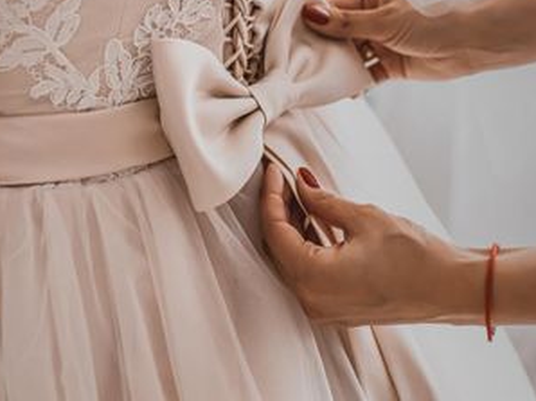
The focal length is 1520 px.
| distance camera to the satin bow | 1002 millimetres |
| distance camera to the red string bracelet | 951 millimetres |
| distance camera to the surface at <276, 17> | 1079 millimetres |
